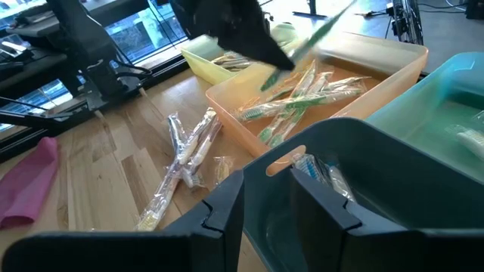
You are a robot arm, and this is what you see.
What lateral offset separates the orange bin at <390, 60> from the gripper's fingertips? Reply in plain English.
=> Looks like 202 millimetres to the right.
What is the two-direction offset between the gripper axis and the dark bin at <407, 191>? Reply in plain English.
=> The offset is 126 millimetres to the right and 62 millimetres down.
